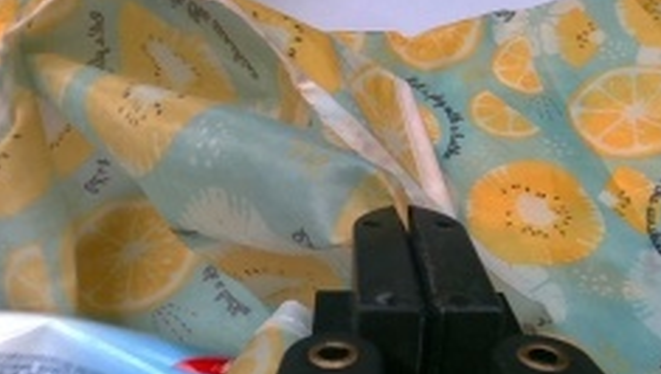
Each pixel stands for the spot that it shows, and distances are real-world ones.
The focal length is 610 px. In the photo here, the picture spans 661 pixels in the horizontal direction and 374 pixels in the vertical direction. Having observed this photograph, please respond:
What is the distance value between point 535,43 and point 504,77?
0.074 ft

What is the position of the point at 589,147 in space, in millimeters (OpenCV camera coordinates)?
(96, -14, 225)

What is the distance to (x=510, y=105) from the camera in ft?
0.796

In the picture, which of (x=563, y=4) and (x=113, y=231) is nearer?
(x=113, y=231)

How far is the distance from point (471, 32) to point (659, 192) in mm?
107

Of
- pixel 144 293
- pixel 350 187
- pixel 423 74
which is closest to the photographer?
pixel 350 187

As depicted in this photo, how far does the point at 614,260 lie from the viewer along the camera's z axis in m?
0.191

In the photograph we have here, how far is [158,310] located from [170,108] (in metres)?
0.081

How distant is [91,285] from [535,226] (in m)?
0.148

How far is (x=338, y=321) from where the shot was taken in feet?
0.280

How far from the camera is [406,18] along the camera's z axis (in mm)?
318

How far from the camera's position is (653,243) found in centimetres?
19.4

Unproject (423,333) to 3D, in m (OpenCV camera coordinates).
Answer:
(0.012, 0.019, 0.078)

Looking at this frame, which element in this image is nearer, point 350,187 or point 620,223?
point 350,187

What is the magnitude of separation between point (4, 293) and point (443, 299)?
6.03 inches

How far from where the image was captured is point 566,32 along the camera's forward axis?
0.259m

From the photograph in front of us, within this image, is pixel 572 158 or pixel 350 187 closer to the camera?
pixel 350 187

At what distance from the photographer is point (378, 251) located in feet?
0.297

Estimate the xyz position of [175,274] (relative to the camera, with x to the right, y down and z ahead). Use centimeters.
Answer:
(-5.0, 2.9, 20.0)

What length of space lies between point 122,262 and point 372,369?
15.5 cm

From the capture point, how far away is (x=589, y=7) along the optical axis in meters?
0.264

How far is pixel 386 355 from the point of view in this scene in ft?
0.251

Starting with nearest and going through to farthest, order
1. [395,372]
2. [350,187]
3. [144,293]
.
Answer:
1. [395,372]
2. [350,187]
3. [144,293]
